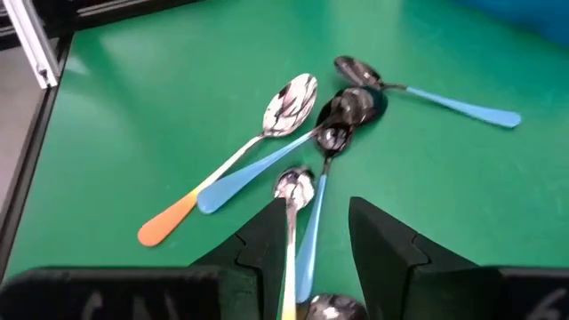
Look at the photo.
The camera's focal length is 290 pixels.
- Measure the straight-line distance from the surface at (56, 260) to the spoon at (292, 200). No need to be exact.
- 202mm
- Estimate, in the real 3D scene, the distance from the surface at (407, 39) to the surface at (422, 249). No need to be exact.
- 319mm
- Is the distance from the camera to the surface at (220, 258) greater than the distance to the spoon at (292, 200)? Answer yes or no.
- no
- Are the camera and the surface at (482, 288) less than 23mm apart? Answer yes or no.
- no
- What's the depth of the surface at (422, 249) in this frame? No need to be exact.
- 67mm
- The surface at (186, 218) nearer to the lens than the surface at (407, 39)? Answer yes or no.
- yes
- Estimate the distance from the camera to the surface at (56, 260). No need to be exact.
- 236mm
